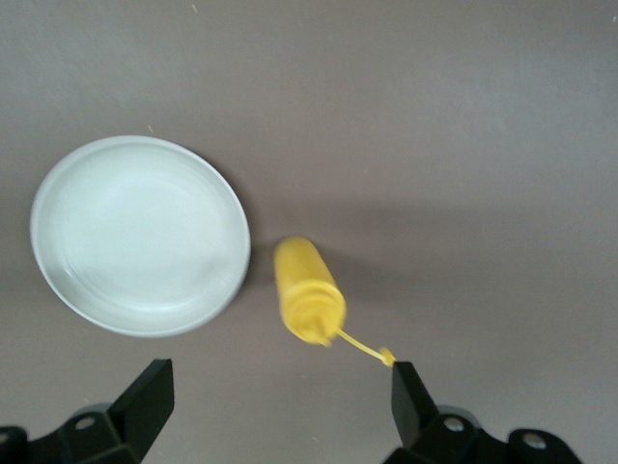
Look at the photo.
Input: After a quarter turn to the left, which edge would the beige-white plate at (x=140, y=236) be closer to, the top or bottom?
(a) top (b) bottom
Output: b
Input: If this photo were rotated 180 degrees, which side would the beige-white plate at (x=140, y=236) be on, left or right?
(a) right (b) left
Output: a
